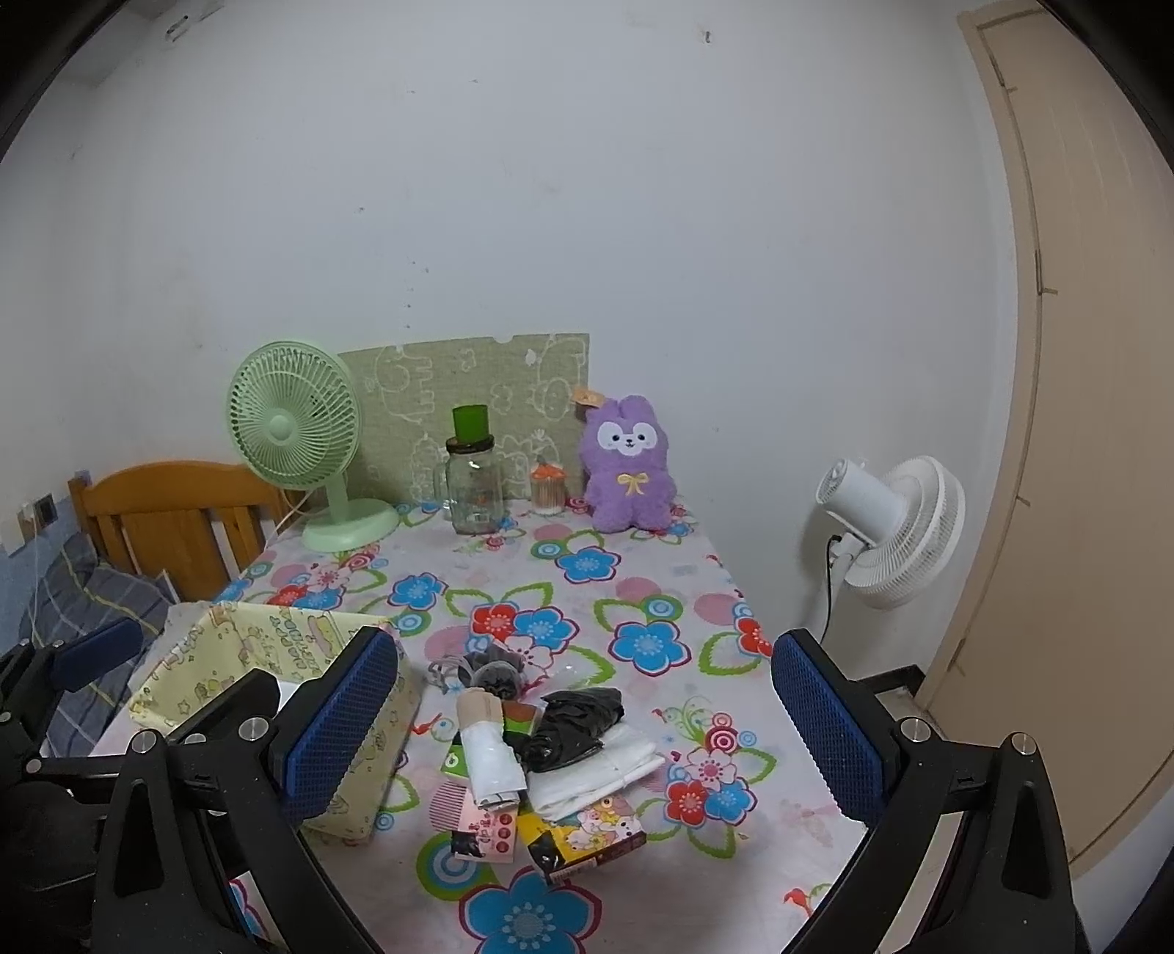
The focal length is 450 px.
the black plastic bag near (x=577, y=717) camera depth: 10.8 inches.
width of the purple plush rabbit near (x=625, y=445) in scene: 4.7 inches.
